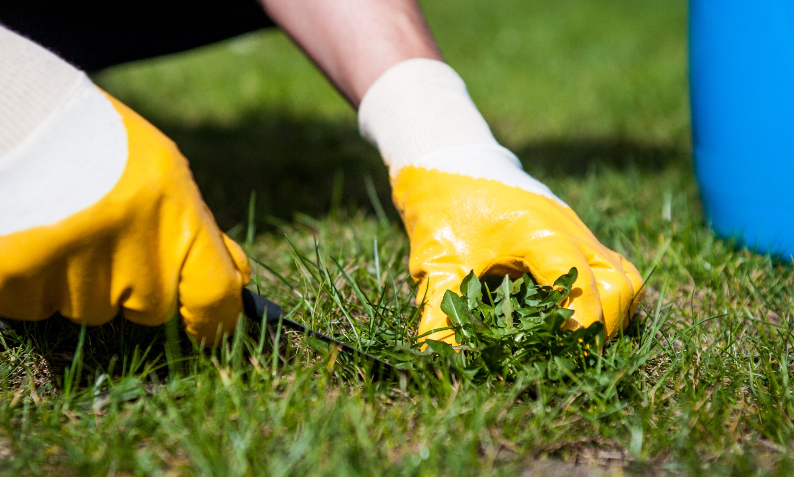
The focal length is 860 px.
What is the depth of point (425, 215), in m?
0.500
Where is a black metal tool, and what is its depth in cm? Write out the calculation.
Position in the image: (275, 312)
Opposite edges: (243, 298), (390, 371)
Size in pixels = sqrt((390 - 243)**2 + (371 - 298)**2) = 164 px
Actual size ~ 8.5 cm
Depth = focal length * actual size / size in pixels = 860 * 8.5 / 164 = 44.6 cm
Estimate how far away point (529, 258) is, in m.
0.462
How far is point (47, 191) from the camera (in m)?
0.390
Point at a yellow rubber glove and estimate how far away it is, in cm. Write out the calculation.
Position in the image: (480, 202)
Opposite edges: (368, 90), (614, 333)
Size in pixels = sqrt((614 - 368)**2 + (333 - 90)**2) = 346 px
Actual size ~ 19.6 cm
Depth = focal length * actual size / size in pixels = 860 * 19.6 / 346 = 48.7 cm
